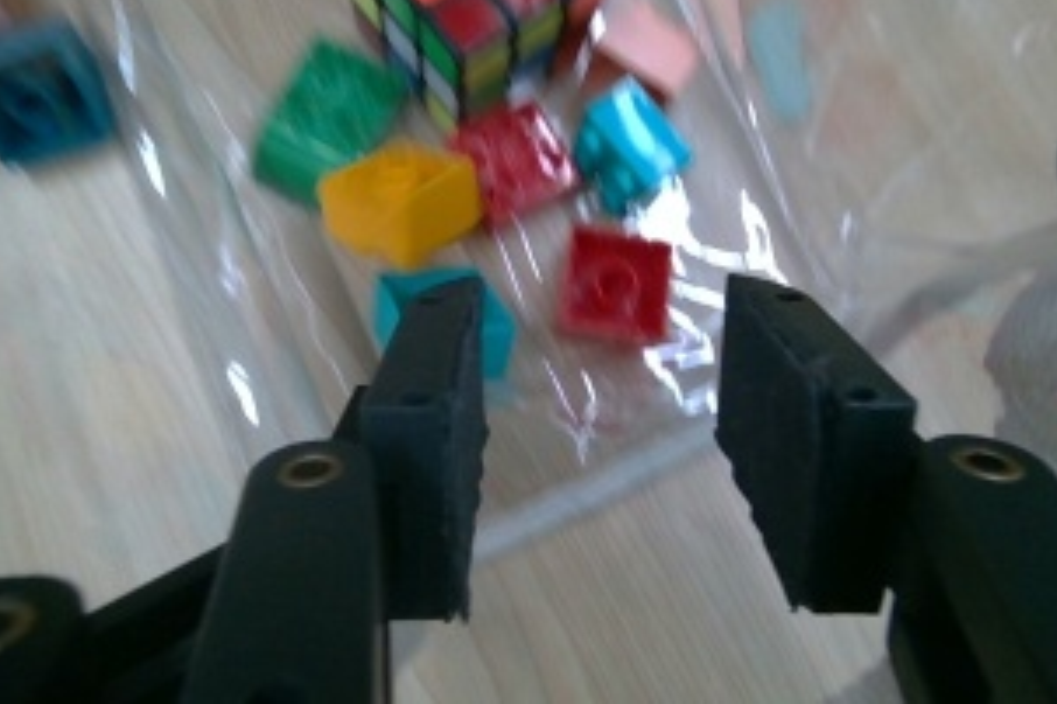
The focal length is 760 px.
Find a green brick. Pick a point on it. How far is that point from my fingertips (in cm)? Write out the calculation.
Where the fingertips would meet: at (601, 329), depth ≈ 11.2 cm
Green brick: at (334, 117), depth ≈ 23.0 cm
Ahead = object depth - fingertip depth = 23.0 - 11.2 = 11.8 cm
Right of the fingertips ≈ -7.1 cm
Down from the fingertips ≈ -5.7 cm
Distance = sqrt(ahead^2 + right^2 + down^2) = sqrt(11.8^2 + (-7.1)^2 + (-5.7)^2) = 14.9 cm
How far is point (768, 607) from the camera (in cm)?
23.6
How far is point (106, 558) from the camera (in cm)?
21.5
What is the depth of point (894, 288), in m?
0.263
